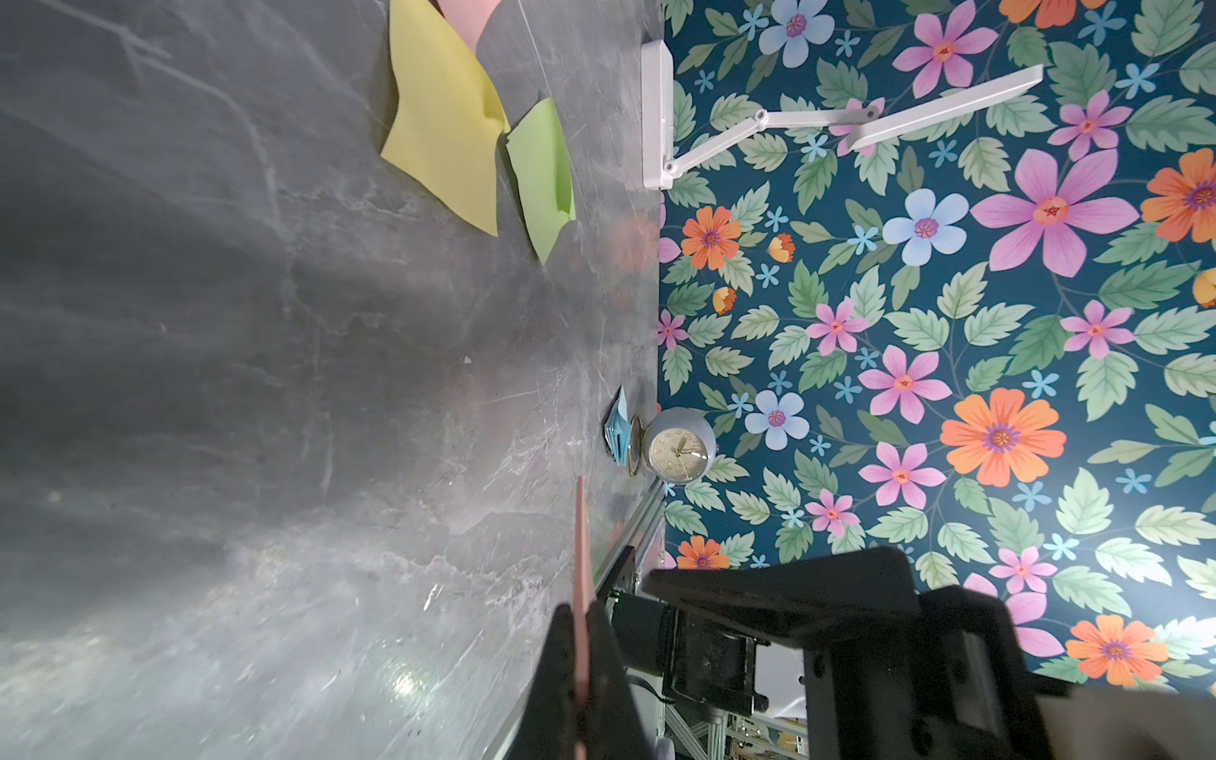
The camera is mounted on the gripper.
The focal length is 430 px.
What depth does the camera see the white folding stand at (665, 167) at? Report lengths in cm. 51.1 centimeters.
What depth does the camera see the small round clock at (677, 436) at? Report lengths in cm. 51.1 centimeters.
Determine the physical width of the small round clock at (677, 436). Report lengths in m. 0.085 meters.
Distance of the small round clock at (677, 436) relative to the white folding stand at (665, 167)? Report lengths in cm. 30.4 centimeters.
